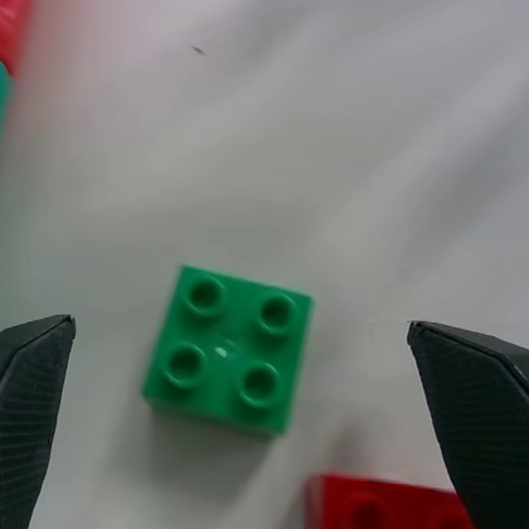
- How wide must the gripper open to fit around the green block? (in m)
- I'd say 0.032 m.
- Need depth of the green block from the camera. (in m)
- Close to 0.113 m.
